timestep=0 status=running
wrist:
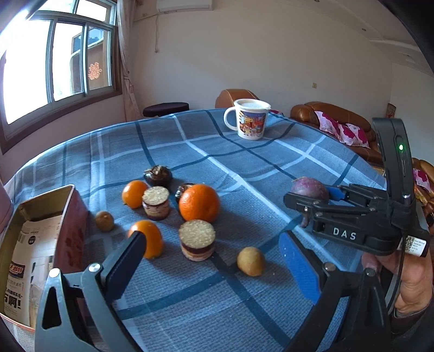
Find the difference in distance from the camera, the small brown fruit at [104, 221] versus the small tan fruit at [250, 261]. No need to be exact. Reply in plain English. by 3 cm
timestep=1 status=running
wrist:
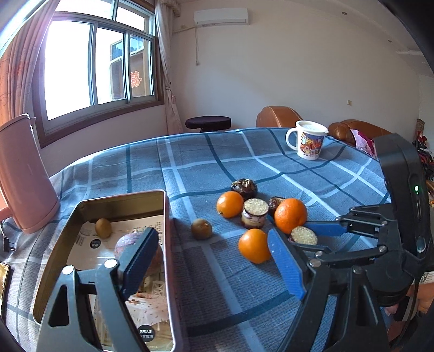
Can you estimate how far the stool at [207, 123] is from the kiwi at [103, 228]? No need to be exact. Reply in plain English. It's about 196 cm.
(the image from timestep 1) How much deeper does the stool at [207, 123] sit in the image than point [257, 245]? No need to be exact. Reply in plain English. About 180 cm.
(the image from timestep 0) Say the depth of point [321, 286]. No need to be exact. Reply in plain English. 5 cm or so.
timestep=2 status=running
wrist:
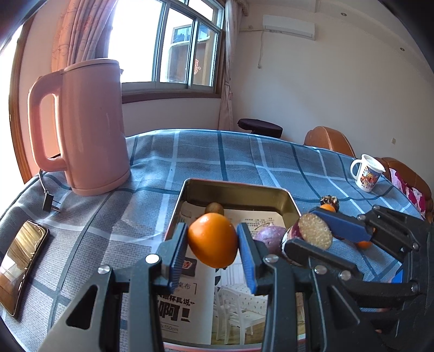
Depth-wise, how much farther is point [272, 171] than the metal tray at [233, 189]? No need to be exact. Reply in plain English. by 13 cm
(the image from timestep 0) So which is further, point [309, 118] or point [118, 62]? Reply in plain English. That would be point [309, 118].
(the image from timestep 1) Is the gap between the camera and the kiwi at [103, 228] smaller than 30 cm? yep
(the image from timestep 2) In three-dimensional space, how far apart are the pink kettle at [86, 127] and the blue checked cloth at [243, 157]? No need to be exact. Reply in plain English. roughly 32 cm
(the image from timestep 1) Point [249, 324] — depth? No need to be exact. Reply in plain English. 11 cm or so.
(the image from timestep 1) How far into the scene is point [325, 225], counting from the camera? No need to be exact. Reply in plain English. 15 cm or so.
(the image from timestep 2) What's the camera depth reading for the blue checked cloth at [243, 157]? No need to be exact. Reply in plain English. I'd say 37 cm.
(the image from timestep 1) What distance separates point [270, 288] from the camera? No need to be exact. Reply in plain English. Approximately 14 cm.
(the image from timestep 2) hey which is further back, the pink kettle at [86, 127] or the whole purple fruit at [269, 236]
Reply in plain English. The farther one is the pink kettle.
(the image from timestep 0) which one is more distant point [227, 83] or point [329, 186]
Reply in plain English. Point [227, 83], by depth.
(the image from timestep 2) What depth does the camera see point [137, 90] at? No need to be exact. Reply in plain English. It's roughly 102 cm from the lens.
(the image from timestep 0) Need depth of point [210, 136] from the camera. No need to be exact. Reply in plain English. Depth: 43 cm.
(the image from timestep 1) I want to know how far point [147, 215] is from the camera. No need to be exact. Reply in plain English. Roughly 24 cm from the viewpoint.
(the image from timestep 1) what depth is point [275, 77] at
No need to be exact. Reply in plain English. It's 192 cm away.
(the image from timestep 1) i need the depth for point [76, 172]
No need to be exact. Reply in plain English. About 31 cm from the camera.
